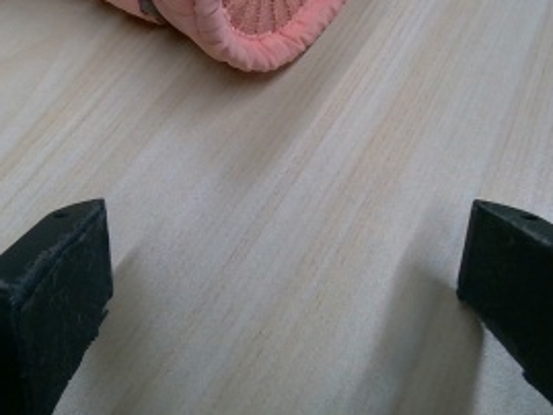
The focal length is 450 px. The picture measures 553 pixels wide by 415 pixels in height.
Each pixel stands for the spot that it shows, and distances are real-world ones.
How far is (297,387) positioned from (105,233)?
0.05 metres

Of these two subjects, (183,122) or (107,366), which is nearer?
(107,366)

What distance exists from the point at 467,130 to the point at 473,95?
0.044ft

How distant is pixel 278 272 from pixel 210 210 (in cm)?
2.3

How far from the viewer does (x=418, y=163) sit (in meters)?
0.12

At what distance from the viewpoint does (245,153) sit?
12.0 centimetres

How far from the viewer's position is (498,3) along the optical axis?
154mm

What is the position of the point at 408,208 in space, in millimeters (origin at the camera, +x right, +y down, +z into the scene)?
(33, 0, 116)

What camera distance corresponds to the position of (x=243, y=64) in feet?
0.38

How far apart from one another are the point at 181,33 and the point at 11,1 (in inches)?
2.37

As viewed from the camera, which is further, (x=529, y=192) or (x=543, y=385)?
(x=529, y=192)

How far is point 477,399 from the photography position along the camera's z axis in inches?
3.81

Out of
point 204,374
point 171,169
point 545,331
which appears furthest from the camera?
point 171,169

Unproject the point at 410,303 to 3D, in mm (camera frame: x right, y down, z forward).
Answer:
(30, 22, 105)

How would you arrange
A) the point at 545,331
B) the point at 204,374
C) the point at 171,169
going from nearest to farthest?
the point at 545,331 < the point at 204,374 < the point at 171,169

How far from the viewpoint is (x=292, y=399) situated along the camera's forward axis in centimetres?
9.4

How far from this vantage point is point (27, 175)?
11.2 cm

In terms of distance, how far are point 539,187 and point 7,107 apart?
0.15m

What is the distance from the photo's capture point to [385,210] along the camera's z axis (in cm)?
11.5

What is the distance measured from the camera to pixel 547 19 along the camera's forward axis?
0.15m

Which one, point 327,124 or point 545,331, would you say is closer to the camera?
point 545,331

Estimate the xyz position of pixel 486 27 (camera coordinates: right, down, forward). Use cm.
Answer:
(6.8, -5.9, 14.8)

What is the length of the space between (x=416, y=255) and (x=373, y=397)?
1.36 inches
